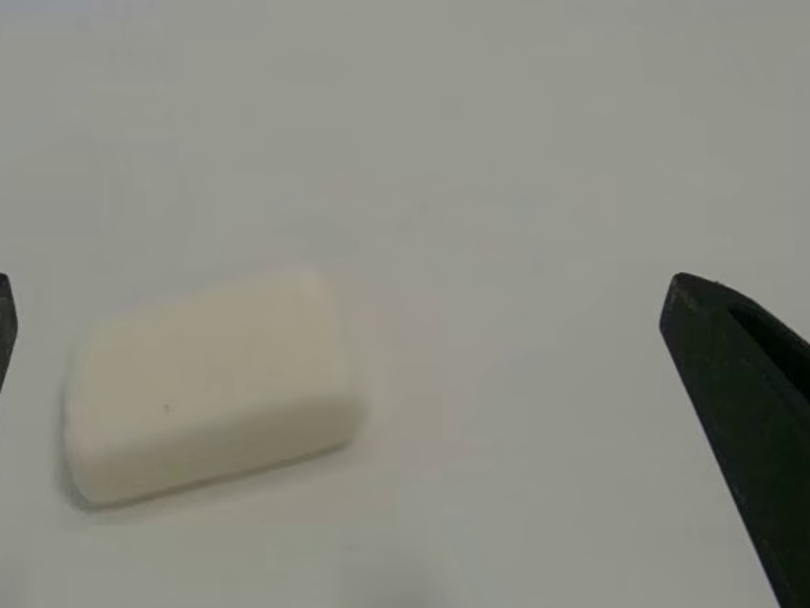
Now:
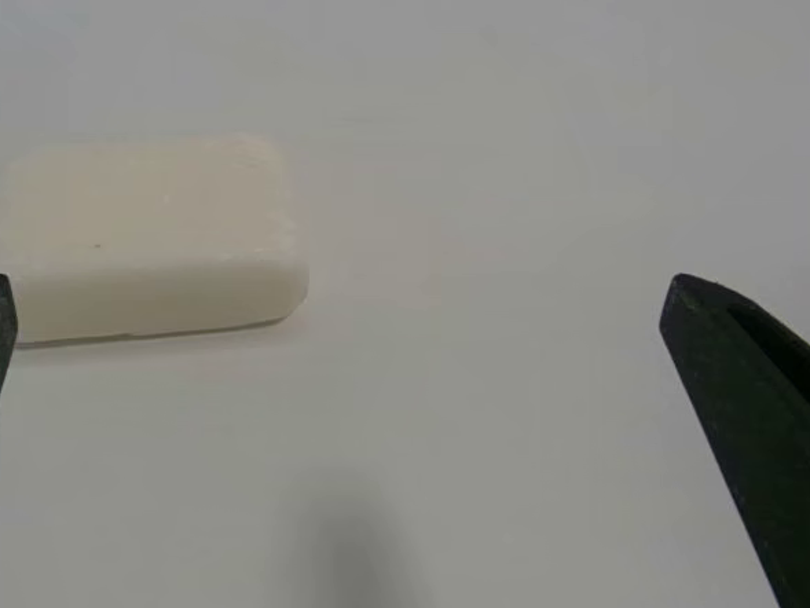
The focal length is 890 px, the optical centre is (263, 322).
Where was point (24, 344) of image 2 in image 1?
[106, 500]
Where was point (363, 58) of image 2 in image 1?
[395, 153]
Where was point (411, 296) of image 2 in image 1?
[468, 397]
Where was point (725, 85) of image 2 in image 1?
[760, 114]
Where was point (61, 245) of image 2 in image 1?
[131, 412]
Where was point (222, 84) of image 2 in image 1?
[265, 206]
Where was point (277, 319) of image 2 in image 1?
[341, 444]
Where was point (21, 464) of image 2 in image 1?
out of view
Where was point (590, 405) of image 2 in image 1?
[656, 487]
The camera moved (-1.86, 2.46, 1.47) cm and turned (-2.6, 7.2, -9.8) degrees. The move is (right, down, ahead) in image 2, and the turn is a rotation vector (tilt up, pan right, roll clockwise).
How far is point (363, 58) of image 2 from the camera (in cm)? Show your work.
Same point in image 1: (395, 153)
Lens distortion: small
With the camera's turn undone = (395, 153) rotated by (2.6, -7.2, 9.8) degrees = (313, 129)
Shift in y = 129 - 58 = 71 px
Pixels from centre = 129 - 322 = -193 px
Depth = (focal length * move down - pixels from centre * move ahead) / shift = (890 * 2.46 - (-193) * 1.47) / 71 = (2189.4 - (-283.71)) / 71 = 2473.11 / 71 = 34.8 cm
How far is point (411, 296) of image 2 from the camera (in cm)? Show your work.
Same point in image 1: (468, 397)
Lens distortion: small
With the camera's turn undone = (468, 397) rotated by (2.6, -7.2, 9.8) degrees = (341, 379)
Shift in y = 379 - 296 = 83 px
Pixels from centre = 379 - 322 = 57 px
Depth = (focal length * move down - pixels from centre * move ahead) / shift = (890 * 2.46 - 57 * 1.47) / 83 = (2189.4 - 83.79) / 83 = 2105.61 / 83 = 25.4 cm
